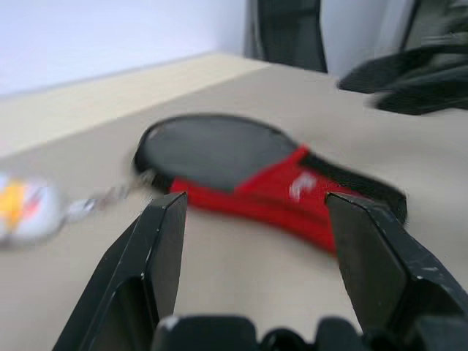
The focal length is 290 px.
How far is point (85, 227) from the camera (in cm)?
22.9
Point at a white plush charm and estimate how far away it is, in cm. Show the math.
Position in the image: (33, 208)
Edges: (33, 180), (33, 242)
Size in pixels = 242 - 180 = 62 px
True size: about 4.7 cm
Distance from the camera = focal length * true size / size in pixels = 290 * 4.7 / 62 = 22.0 cm
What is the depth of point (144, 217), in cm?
7.4
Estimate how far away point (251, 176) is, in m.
0.266
